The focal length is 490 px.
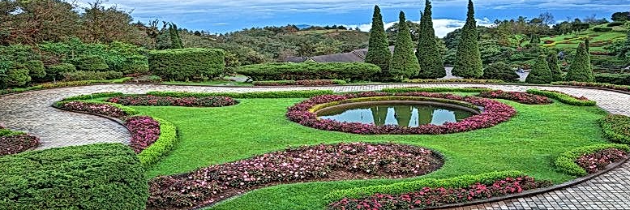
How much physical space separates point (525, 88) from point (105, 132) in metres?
15.9

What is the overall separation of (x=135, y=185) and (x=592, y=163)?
26.2ft

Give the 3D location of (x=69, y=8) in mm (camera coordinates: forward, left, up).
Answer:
(33012, 16258, 6395)

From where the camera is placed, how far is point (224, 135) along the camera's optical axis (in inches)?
489

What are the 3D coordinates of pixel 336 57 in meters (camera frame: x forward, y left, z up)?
(37.56, -1.62, 3.66)

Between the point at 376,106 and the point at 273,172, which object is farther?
the point at 376,106

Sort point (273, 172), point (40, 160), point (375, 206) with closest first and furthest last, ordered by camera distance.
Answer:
point (40, 160) < point (375, 206) < point (273, 172)

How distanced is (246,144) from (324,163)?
260cm

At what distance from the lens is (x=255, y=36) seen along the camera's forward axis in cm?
5517

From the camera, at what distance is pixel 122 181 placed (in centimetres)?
615

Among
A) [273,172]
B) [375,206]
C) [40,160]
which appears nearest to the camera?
[40,160]

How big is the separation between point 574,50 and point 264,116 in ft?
122

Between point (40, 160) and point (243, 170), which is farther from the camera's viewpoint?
point (243, 170)

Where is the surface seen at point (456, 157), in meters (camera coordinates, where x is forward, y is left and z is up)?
(9.91, -2.88, -1.07)

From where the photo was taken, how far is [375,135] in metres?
12.3

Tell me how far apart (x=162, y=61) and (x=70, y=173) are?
64.5ft

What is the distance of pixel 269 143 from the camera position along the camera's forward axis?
456 inches

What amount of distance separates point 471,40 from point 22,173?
23.2 meters

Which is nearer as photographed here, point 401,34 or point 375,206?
point 375,206

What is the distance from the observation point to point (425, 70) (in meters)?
26.1

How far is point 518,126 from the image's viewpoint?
12.7 m

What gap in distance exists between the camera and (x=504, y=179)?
816 centimetres

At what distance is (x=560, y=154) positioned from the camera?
9616 millimetres
